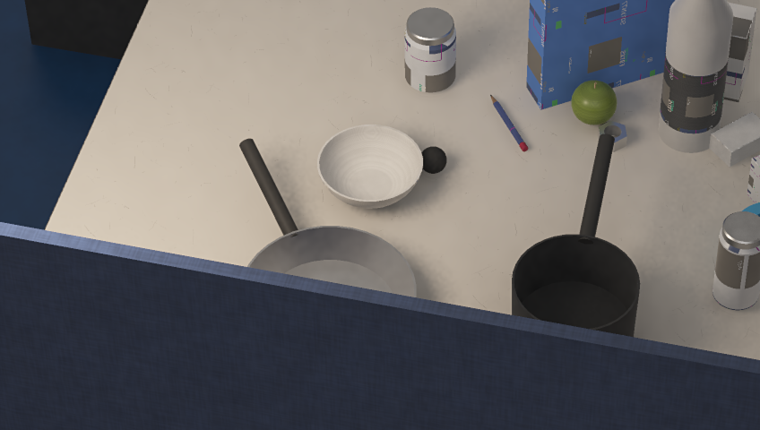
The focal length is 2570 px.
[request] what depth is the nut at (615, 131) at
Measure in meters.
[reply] 3.70
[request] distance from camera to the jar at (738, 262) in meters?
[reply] 3.41
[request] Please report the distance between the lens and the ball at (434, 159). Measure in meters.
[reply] 3.64
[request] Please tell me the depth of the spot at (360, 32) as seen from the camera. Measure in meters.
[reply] 3.86
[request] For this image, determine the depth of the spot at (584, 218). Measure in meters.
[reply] 3.47
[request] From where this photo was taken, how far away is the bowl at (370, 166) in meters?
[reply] 3.67
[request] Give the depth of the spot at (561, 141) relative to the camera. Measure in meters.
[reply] 3.70
